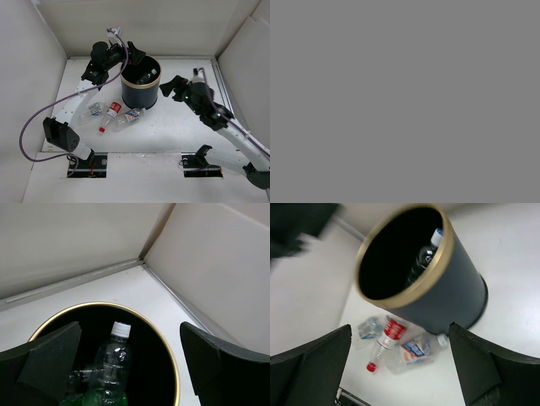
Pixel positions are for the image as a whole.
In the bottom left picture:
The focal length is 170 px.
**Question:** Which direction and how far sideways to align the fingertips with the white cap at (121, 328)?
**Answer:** 19 millimeters left.

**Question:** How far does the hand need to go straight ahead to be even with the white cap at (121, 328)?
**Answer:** 73 millimeters.

